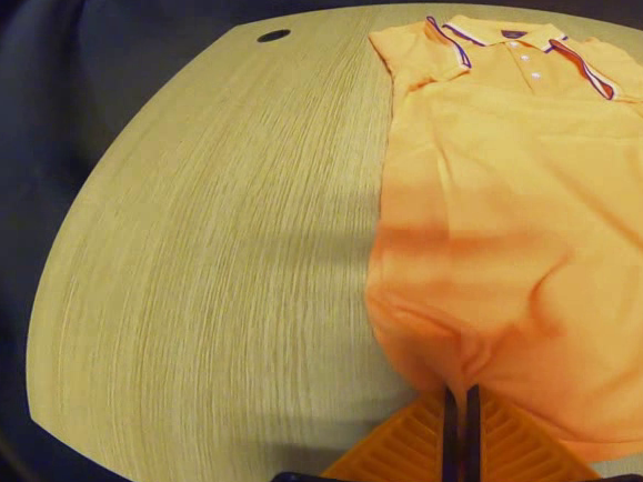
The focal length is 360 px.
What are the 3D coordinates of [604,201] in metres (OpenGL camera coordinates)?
(0.171, 0.030, -0.167)

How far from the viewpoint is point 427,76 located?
29.4cm

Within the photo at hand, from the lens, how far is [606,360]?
0.116m

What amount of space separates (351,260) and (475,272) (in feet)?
0.221

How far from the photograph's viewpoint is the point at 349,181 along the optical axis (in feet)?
0.765

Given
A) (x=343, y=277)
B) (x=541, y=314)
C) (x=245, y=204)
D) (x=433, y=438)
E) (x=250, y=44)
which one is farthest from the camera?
(x=250, y=44)

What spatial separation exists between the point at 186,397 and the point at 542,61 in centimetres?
46.7

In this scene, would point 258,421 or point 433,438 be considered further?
point 258,421

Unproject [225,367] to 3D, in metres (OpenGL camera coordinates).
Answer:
(-0.056, -0.072, -0.175)

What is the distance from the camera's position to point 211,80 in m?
0.426

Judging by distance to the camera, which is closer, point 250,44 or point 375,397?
point 375,397

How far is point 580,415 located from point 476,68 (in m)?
0.356

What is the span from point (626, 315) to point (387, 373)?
0.126 meters

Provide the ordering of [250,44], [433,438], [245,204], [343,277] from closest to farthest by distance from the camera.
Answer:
[433,438] < [343,277] < [245,204] < [250,44]

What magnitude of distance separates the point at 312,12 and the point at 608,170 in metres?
0.615

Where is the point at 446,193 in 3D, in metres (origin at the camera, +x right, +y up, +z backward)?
(0.073, 0.032, -0.200)

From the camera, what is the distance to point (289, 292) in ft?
0.627

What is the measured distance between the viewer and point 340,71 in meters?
0.350

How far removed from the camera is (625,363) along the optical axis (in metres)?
0.110

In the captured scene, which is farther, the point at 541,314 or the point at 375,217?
the point at 375,217

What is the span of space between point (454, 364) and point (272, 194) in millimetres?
168

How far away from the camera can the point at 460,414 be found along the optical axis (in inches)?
4.48

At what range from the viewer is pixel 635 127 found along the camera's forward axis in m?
0.200
